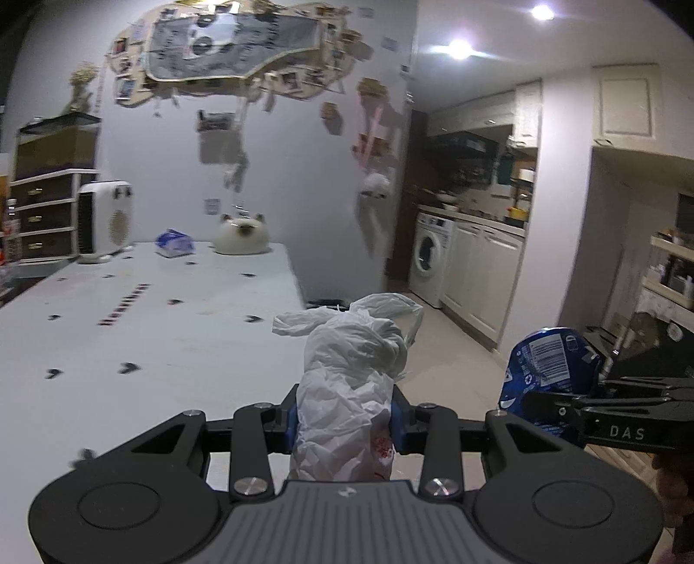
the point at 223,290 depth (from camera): 63.4 centimeters
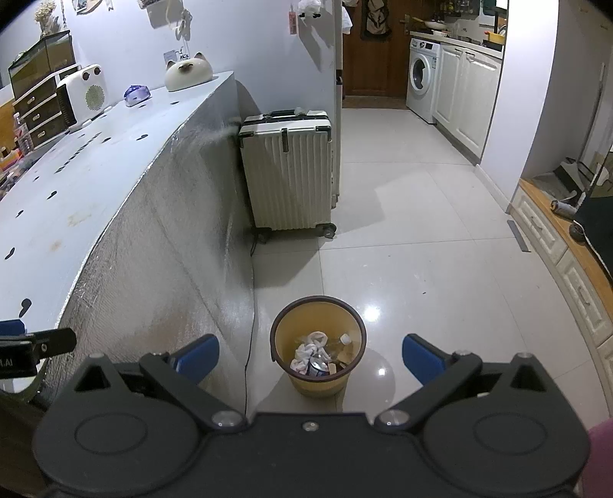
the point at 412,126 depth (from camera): 226.6 centimeters
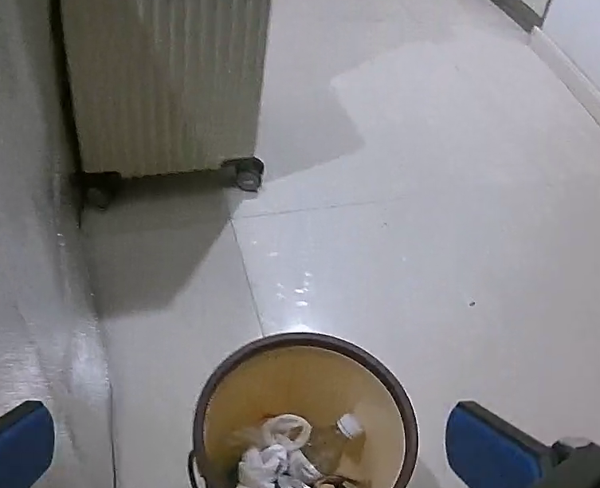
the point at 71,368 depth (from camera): 54.6 centimeters
